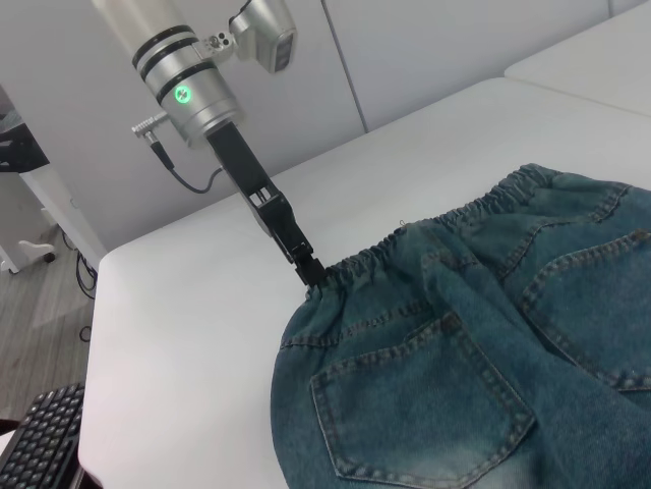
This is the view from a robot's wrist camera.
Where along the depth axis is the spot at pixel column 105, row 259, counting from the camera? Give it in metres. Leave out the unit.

0.825

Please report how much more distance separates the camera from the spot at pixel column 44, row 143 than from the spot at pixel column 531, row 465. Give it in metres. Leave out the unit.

0.443

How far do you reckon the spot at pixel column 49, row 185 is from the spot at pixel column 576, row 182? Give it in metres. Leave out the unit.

1.276

